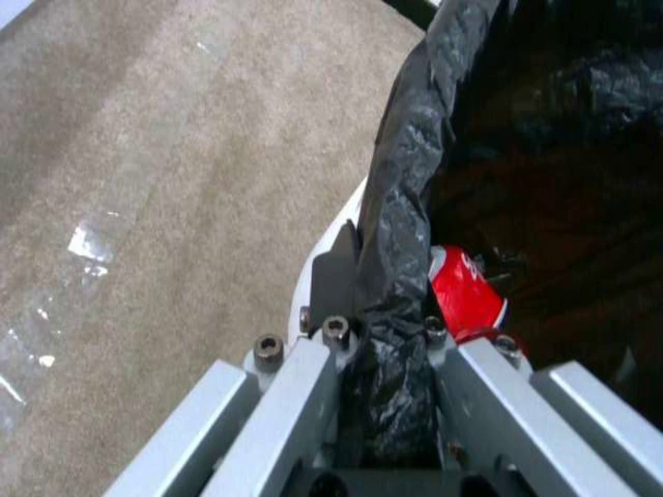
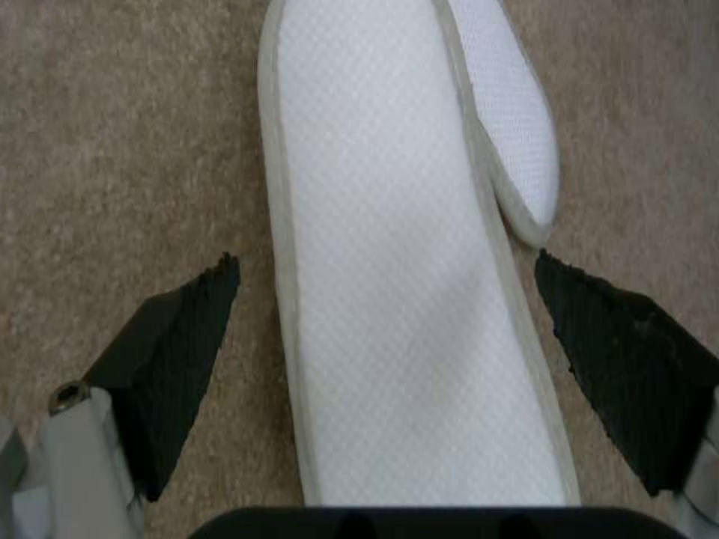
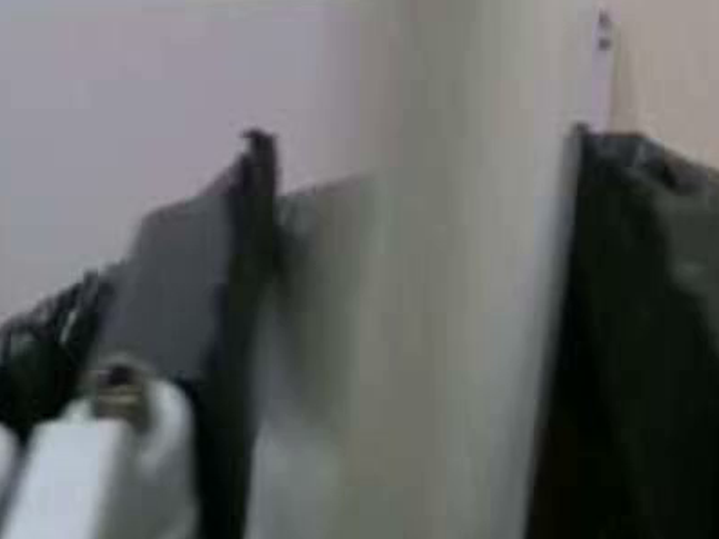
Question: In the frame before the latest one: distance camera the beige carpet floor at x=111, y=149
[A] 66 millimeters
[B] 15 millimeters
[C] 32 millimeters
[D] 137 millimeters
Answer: D

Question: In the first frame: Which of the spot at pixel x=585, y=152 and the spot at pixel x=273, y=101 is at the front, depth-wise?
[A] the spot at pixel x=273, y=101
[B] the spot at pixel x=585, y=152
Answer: B

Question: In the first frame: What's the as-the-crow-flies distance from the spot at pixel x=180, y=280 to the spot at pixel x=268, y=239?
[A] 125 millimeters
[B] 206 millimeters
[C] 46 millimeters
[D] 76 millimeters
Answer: A

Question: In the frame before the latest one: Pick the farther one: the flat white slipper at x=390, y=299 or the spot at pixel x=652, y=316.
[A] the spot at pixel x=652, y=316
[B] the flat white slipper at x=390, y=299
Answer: B

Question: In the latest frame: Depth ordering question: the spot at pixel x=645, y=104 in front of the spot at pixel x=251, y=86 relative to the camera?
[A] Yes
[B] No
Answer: B

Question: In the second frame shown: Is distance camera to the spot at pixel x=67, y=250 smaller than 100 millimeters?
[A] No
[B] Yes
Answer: A

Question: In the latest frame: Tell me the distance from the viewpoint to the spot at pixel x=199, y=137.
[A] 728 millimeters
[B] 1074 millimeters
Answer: A

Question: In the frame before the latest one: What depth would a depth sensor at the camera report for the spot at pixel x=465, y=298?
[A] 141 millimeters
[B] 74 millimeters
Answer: A

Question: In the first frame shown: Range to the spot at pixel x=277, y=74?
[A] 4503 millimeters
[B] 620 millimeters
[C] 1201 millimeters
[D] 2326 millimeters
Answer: B

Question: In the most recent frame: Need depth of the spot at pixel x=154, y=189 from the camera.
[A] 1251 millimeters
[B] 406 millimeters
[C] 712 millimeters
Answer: C

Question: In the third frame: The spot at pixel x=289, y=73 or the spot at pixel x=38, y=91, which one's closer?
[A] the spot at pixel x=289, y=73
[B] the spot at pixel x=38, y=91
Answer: B

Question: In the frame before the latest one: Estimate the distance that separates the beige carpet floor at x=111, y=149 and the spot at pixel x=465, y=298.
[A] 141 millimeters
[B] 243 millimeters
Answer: A

